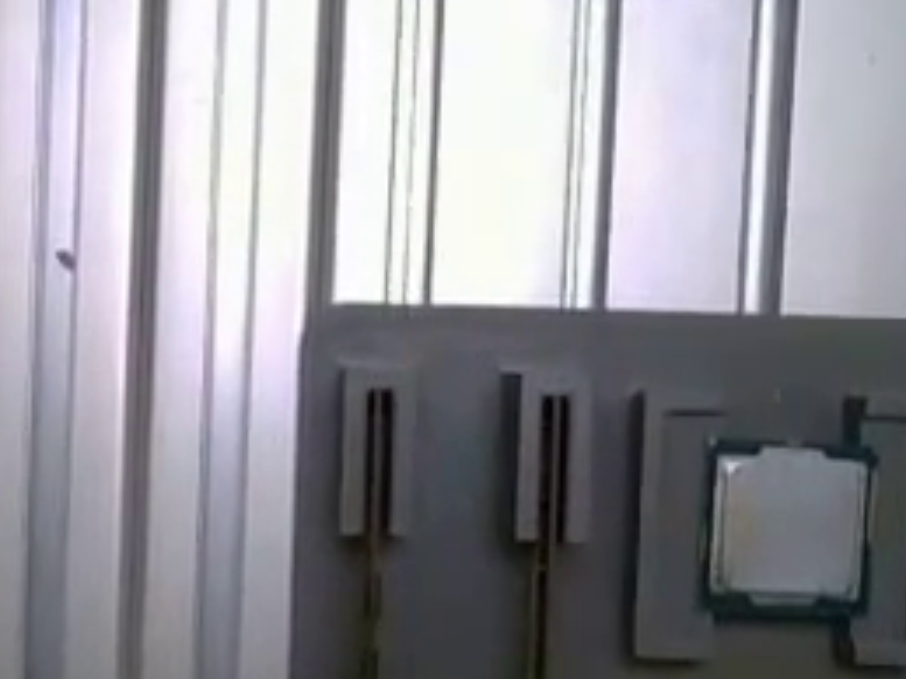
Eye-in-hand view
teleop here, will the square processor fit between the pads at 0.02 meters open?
No.
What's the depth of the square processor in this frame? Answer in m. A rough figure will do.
0.29 meters.
